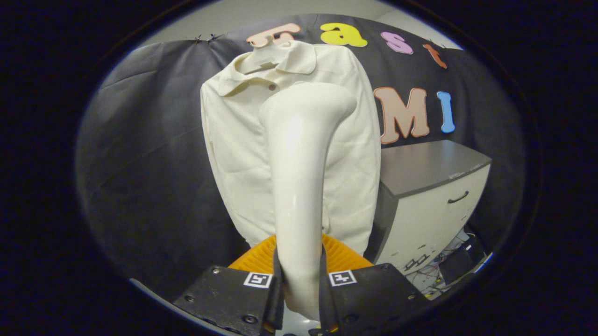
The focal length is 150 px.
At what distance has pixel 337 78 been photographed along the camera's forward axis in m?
0.180

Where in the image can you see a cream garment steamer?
(299, 186)

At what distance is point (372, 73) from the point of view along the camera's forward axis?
435 mm

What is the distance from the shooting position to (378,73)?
42.8cm

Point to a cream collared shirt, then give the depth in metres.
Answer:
(233,150), 0.240 metres

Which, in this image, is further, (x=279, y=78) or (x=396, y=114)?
(x=396, y=114)

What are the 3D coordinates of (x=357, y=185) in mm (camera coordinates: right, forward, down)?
(90, 241, 22)

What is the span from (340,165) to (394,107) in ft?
1.690

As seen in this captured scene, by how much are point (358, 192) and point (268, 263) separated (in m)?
0.202

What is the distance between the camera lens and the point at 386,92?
468mm

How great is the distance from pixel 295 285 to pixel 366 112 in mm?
248

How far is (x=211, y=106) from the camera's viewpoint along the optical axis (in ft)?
0.719

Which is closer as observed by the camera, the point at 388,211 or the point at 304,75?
the point at 304,75

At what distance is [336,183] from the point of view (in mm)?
243

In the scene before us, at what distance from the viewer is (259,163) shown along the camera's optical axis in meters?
0.243

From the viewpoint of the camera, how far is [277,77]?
0.619ft

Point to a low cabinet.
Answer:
(435, 196)

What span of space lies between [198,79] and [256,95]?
407 millimetres

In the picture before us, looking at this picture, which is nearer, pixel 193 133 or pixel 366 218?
pixel 366 218

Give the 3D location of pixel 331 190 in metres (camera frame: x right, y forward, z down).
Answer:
(0.046, 0.245, 0.030)
